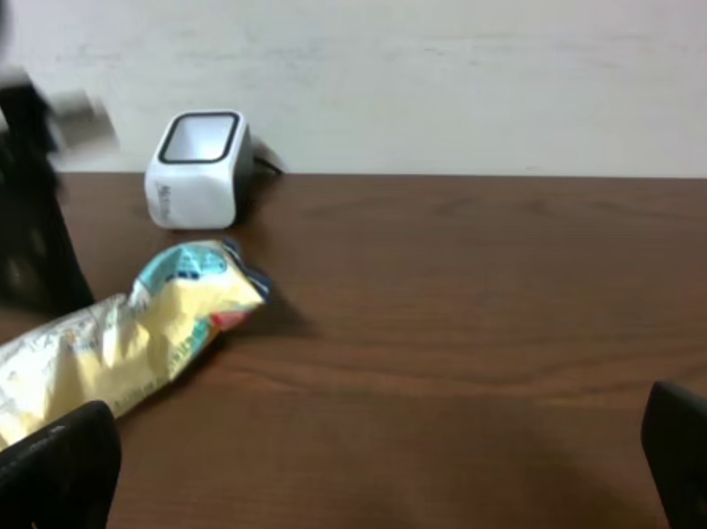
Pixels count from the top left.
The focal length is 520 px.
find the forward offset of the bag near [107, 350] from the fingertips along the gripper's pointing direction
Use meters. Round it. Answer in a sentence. The bag near [107, 350] lies ahead of the gripper tips, along the gripper axis, by 0.17 m.
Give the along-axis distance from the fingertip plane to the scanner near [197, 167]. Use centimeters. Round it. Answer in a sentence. The fingertips would draw even with the scanner near [197, 167] after a forward move of 40 cm.
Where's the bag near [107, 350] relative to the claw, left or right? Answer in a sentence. From the hand's current position, the bag near [107, 350] is to the left.
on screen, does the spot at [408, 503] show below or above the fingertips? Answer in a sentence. In the photo, the spot at [408, 503] is below the fingertips.
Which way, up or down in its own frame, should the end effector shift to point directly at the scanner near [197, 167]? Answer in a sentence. In the gripper's own frame, pointing straight at the scanner near [197, 167] requires the gripper to move down.
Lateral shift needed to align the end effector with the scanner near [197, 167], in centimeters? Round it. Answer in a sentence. The off-center distance of the scanner near [197, 167] from the gripper centerline is 17 cm left.
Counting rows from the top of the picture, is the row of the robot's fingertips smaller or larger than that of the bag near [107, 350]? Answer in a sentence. The row number is larger for the robot's fingertips.
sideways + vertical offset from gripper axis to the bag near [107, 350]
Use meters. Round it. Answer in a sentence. The alignment correction needed for the bag near [107, 350] in the gripper's frame is 0.15 m left and 0.10 m down.
